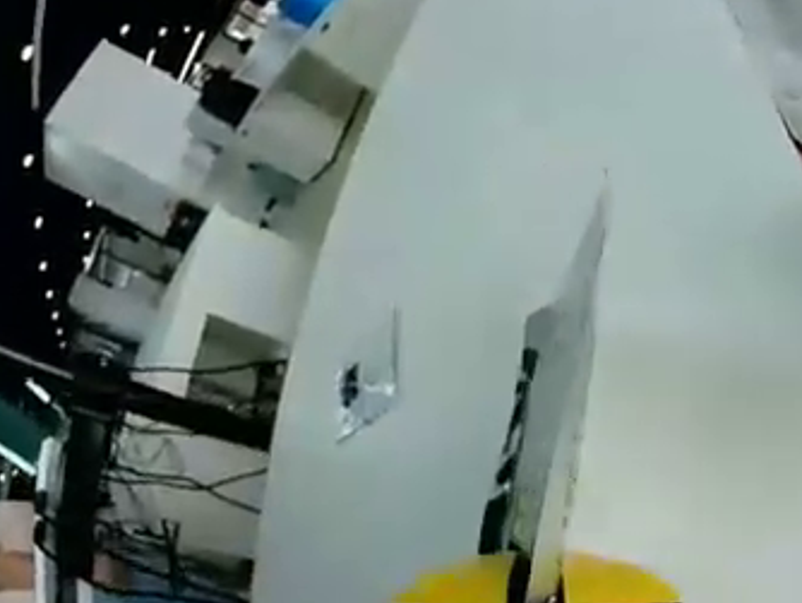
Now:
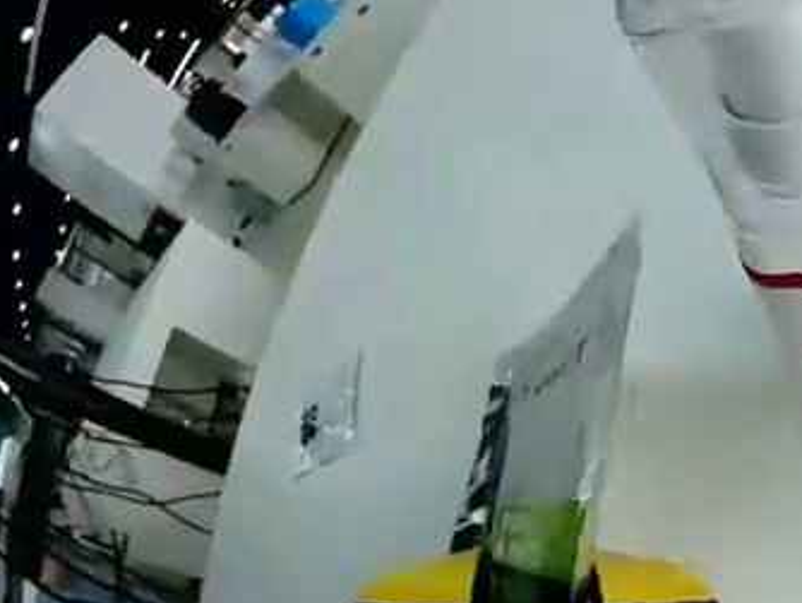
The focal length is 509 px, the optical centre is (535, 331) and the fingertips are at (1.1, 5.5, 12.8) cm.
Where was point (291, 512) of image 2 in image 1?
[336, 480]
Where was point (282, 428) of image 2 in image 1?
[321, 399]
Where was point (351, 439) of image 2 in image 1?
[392, 395]
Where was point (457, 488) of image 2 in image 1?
[490, 457]
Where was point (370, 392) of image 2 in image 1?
[409, 347]
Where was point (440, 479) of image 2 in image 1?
[473, 441]
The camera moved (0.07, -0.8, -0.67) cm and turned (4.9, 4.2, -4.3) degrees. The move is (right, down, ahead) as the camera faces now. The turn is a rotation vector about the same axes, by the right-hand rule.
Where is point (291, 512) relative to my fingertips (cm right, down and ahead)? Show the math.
Match in image 1: (336, 480)
Lens distortion: too large to triangulate
Estimated depth: about 25.9 cm
Right of the camera: about -14.2 cm
Down from the camera: about 10.6 cm
Offset = (right, down, depth) - fingertips = (-14.2, 10.6, 25.9) - (1.1, 5.5, 12.8) = (-15.3, 5.1, 13.1) cm
Between the fingers? no
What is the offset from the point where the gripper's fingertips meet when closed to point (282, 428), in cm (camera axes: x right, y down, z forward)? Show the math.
Match in image 1: (321, 399)
Lens distortion: too large to triangulate
Estimated depth: about 31.1 cm
Right of the camera: about -17.2 cm
Down from the camera: about 6.6 cm
Offset = (right, down, depth) - fingertips = (-17.2, 6.6, 31.1) - (1.1, 5.5, 12.8) = (-18.3, 1.1, 18.3) cm
Between the fingers? no
